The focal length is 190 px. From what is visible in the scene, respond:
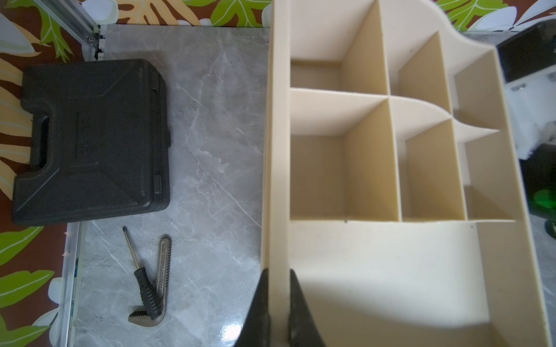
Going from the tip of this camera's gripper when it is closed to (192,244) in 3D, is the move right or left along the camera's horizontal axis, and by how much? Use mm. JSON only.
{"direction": "left", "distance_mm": 144}

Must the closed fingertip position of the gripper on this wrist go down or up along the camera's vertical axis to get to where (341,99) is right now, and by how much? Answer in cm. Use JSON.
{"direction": "up", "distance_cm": 9.2}

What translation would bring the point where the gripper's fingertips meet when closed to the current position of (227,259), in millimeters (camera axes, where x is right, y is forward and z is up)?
(-84, 239, -90)

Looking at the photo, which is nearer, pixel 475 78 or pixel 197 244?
pixel 475 78

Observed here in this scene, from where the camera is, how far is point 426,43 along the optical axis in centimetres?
15.2

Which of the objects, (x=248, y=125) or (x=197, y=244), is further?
(x=248, y=125)

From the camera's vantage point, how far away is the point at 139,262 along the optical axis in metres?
0.322

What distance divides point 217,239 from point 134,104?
0.791 feet

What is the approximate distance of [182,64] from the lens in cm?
38.6

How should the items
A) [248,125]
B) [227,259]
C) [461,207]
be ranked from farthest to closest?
[248,125]
[227,259]
[461,207]

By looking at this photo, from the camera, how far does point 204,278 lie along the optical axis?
327 millimetres

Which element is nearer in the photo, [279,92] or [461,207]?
[279,92]

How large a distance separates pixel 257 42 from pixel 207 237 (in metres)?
0.374

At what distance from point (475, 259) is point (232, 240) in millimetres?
303

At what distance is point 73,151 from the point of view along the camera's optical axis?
0.281 meters

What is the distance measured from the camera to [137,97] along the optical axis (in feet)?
0.993

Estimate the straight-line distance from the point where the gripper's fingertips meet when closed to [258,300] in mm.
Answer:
24

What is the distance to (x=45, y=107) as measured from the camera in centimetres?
29.0

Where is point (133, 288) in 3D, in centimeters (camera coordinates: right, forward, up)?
(-23.2, 31.6, -17.7)

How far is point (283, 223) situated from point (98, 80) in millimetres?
388

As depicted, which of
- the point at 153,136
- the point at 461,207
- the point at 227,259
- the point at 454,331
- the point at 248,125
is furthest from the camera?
the point at 248,125

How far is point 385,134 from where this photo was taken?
12.4cm

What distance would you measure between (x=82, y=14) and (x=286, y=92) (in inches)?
20.89

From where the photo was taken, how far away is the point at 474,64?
0.525 feet

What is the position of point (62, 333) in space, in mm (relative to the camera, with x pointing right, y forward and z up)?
(-345, 315, -246)

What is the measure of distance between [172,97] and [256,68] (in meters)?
0.172

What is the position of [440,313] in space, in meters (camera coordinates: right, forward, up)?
(0.127, 0.151, -0.103)
